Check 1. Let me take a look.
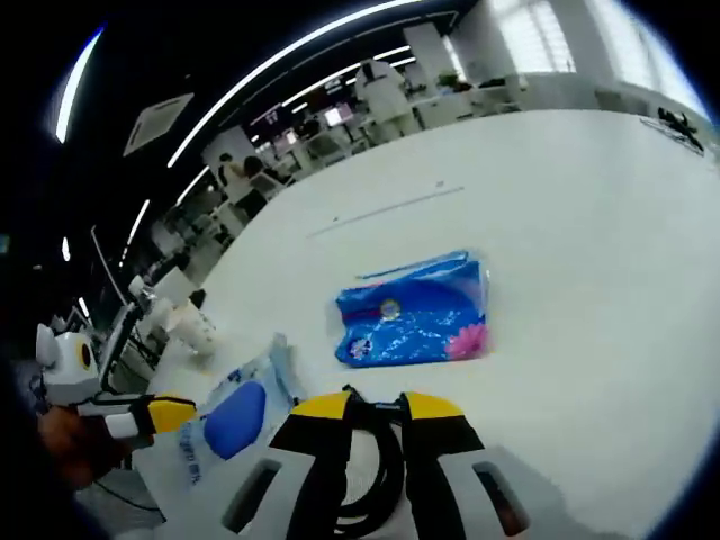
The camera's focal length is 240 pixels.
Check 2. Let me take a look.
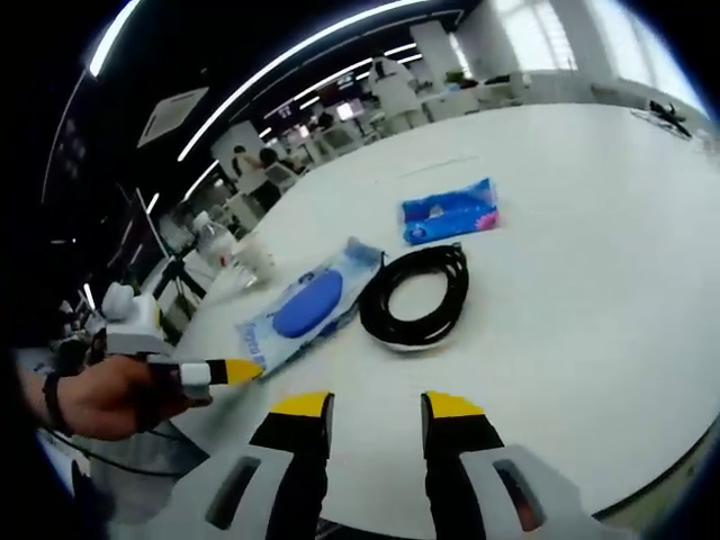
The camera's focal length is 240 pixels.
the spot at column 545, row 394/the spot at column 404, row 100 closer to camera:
The spot at column 545, row 394
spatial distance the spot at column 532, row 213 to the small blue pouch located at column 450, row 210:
0.1 m
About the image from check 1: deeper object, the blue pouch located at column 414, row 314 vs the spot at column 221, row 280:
The spot at column 221, row 280
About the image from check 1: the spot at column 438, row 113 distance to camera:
2.3 m
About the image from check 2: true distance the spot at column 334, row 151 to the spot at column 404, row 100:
1.0 m
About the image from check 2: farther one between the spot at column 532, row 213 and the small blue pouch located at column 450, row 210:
The small blue pouch located at column 450, row 210
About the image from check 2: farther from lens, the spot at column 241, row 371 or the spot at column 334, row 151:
The spot at column 334, row 151
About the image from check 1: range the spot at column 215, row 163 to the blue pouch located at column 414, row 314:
5.3 m
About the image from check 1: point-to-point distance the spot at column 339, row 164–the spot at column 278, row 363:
0.9 m
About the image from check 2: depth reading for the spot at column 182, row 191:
3.8 m
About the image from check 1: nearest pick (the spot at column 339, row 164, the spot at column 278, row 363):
The spot at column 278, row 363
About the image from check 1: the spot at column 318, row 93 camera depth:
2.4 m
